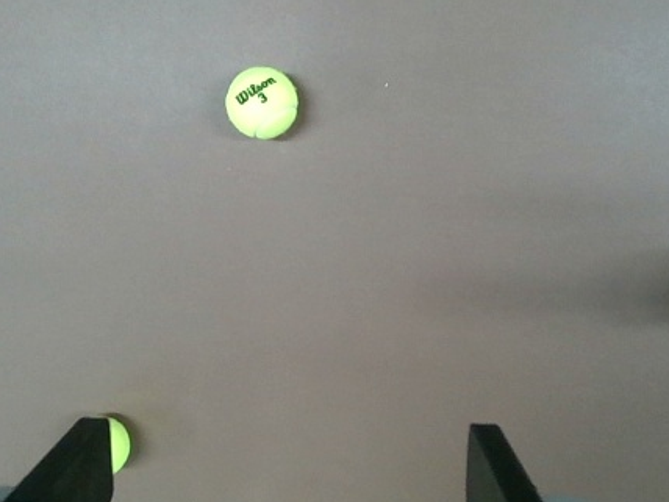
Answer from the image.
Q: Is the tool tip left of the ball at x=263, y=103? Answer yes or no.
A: No.
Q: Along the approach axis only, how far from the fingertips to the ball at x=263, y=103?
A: 41.1 centimeters.
